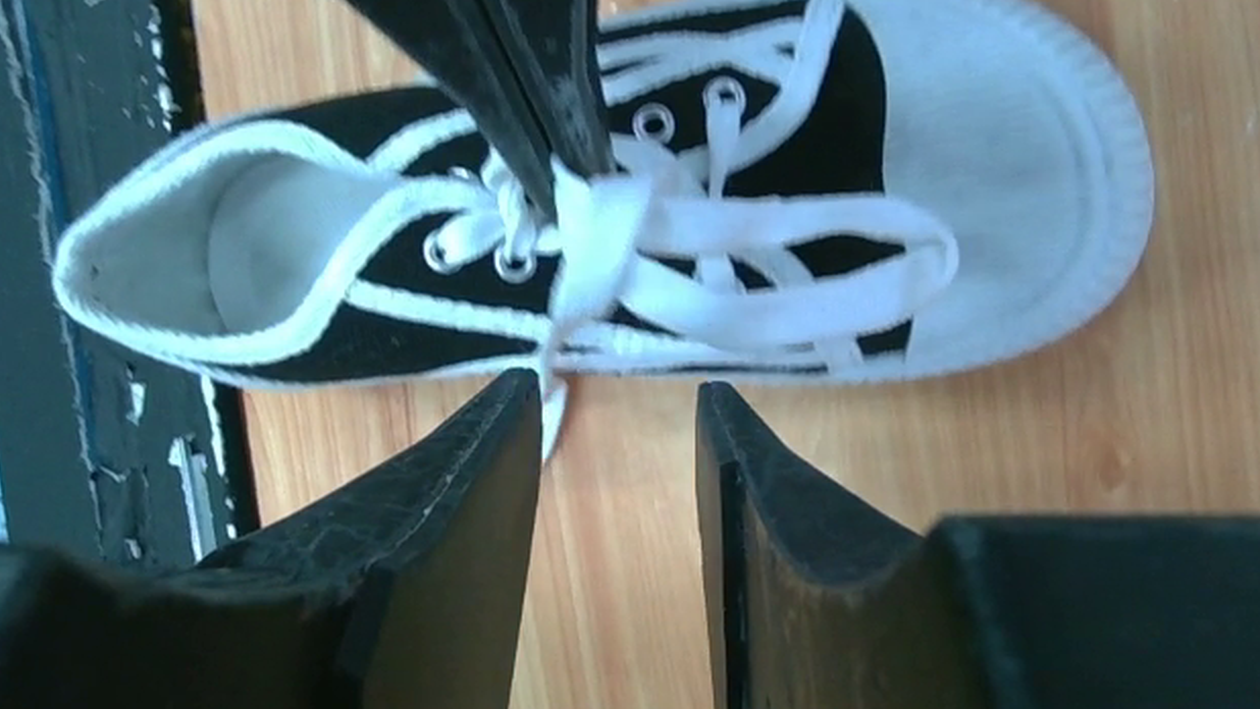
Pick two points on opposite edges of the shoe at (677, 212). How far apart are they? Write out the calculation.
Actual size ≈ 22.4 cm
Edge pixels: (99, 331), (1138, 118)
Apparent size = √((1138 − 99)² + (331 − 118)²) = 1061 px
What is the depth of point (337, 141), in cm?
19.0
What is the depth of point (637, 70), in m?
0.19
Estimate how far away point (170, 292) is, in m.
0.23
